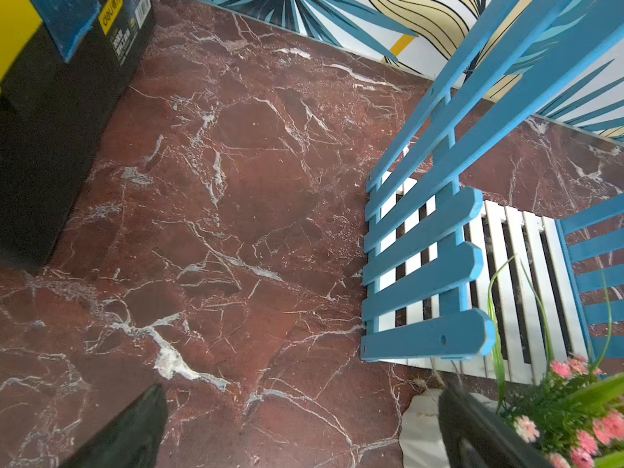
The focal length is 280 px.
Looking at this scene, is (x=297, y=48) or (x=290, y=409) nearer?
(x=290, y=409)

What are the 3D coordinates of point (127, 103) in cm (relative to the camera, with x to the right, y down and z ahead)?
(-21.6, -14.3, 31.6)

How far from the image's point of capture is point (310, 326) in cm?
28.3

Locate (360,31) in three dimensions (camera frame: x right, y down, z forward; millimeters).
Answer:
(79, -310, 458)

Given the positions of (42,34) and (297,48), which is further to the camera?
(297,48)

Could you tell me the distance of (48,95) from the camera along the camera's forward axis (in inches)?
7.78

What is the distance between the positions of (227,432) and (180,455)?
0.038 meters

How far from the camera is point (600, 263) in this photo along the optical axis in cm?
43.0

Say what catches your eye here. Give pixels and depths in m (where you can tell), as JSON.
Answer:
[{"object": "yellow sticker", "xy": [109, 12], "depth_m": 0.261}, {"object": "barcode", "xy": [142, 6]}]

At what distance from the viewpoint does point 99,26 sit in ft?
0.816

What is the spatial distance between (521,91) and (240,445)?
0.997 ft

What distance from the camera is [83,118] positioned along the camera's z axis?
24.7 cm

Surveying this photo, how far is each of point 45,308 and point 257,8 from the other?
1.537ft

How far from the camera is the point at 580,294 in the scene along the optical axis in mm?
398

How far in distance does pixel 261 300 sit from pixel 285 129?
0.692ft

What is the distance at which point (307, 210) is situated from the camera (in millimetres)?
329

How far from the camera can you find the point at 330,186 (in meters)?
0.351

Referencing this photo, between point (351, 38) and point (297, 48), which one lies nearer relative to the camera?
point (297, 48)
